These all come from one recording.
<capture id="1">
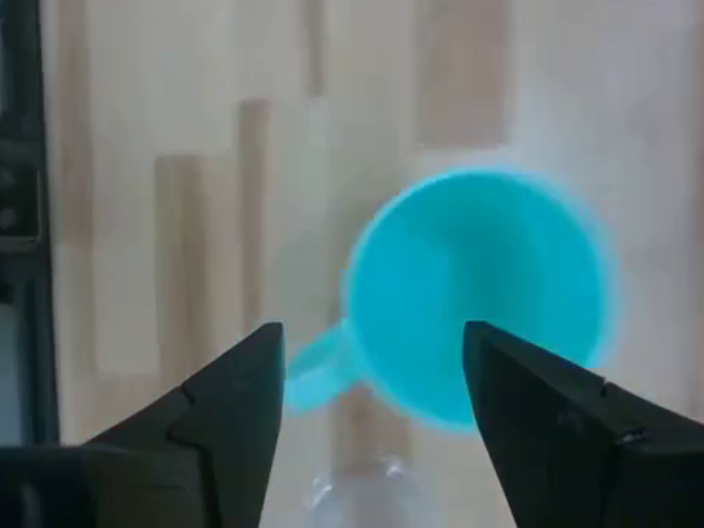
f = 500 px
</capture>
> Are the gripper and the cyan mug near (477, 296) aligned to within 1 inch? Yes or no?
No.
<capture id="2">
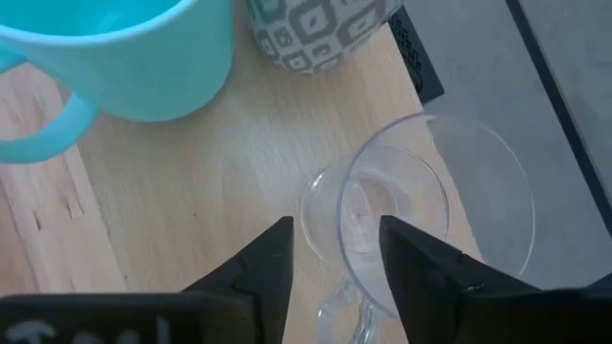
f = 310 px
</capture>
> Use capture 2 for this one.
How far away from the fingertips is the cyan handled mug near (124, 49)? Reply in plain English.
About 3.3 inches from the cyan handled mug near (124, 49).
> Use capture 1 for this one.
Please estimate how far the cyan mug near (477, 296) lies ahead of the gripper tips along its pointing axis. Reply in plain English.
3.1 inches along the approach axis.
